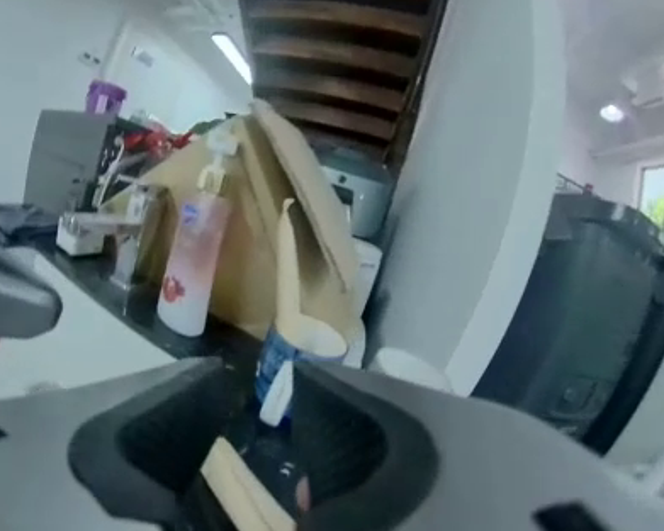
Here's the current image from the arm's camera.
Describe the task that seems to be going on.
The gripper seems to be working with slim beige items around a cup on a counter beside a sink.
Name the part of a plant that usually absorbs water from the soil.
The roots usually absorb water from the soil.
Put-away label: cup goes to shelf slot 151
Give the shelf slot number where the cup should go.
The cup should go to shelf slot 151.
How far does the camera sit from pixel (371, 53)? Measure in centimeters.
Approx. 138.4 centimeters
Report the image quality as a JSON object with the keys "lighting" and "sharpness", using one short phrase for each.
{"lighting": "bright indoor light", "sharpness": "somewhat soft and blurry"}
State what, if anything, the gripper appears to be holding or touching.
A pale beige strip-like piece is visible at the gripper's opening, but it is unclear whether it is being held or is part of the gripper.
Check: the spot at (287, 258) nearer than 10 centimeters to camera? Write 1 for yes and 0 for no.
0
